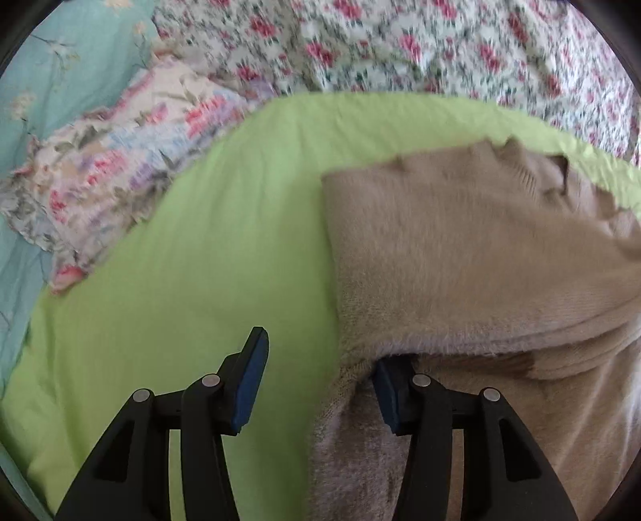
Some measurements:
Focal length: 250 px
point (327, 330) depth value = 14 centimetres
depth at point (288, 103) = 32 centimetres
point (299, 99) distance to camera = 32 centimetres
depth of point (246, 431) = 11 centimetres
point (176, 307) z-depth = 17 centimetres
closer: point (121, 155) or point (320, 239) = point (320, 239)
